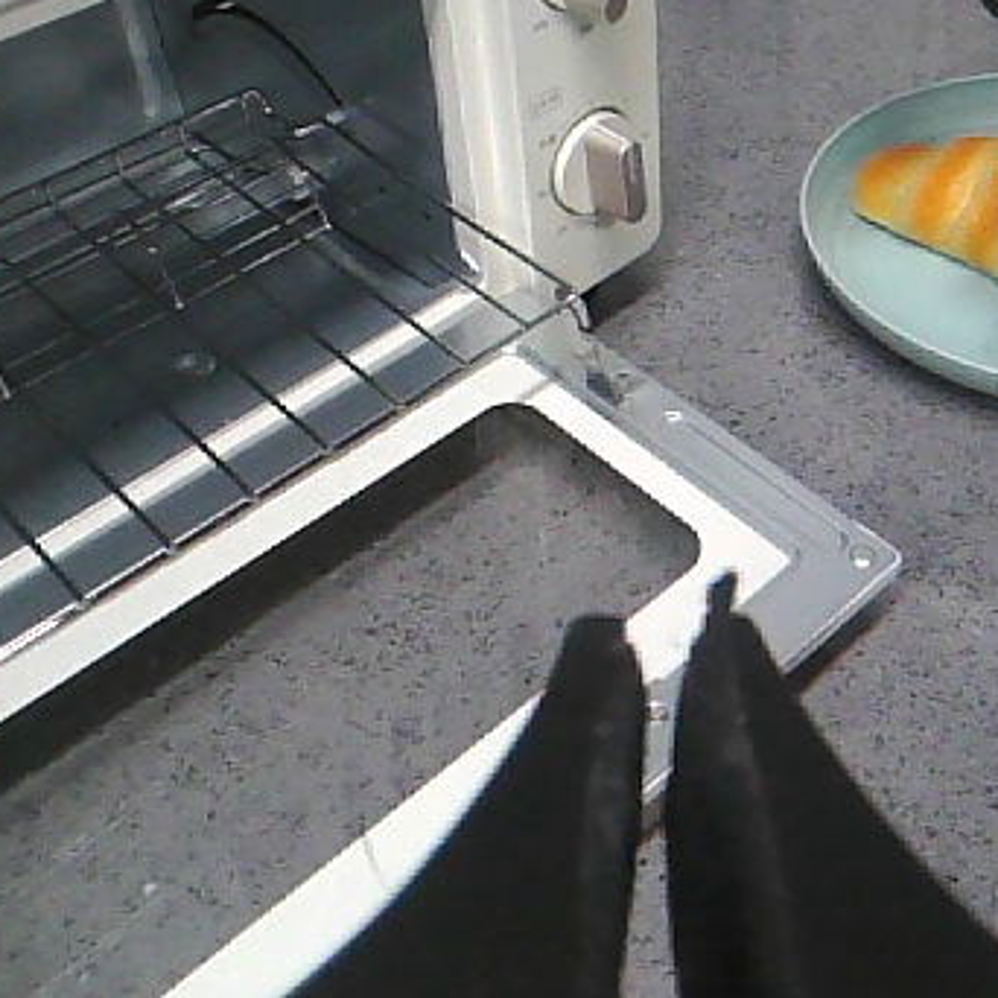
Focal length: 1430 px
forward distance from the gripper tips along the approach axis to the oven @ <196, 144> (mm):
414
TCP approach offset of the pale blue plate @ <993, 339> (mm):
370
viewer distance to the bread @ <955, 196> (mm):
529
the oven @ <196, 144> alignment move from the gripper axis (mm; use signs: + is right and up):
-162, -54
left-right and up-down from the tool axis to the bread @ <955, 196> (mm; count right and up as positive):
114, -74
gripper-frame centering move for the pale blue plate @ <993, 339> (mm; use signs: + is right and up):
122, -114
